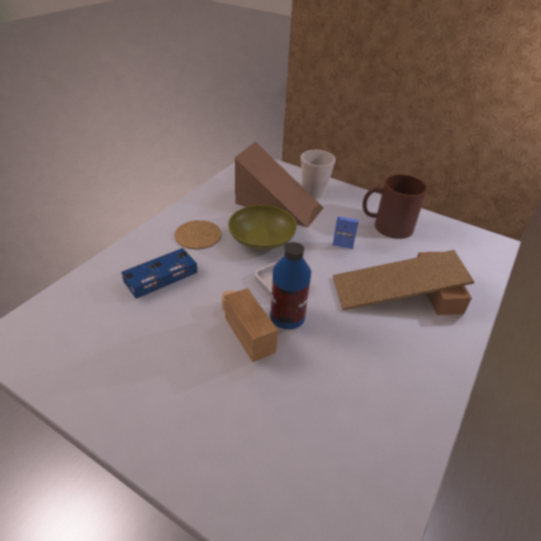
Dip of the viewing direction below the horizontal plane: 42°
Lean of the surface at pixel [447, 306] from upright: 0°
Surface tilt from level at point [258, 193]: 90°
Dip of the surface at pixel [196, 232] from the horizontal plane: 0°
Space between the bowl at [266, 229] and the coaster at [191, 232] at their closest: 2.8 cm
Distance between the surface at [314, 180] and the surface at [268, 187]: 12.4 cm
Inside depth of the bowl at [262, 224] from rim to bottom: 3.2 cm
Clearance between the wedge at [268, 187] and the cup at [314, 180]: 1.8 cm
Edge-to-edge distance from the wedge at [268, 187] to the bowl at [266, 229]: 1.3 cm
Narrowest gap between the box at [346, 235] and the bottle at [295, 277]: 19.5 cm
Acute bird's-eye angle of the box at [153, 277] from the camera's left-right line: 37°
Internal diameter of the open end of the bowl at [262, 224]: 13.6 cm
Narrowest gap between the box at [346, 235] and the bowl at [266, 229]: 7.7 cm
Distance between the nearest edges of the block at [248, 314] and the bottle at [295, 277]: 2.6 cm
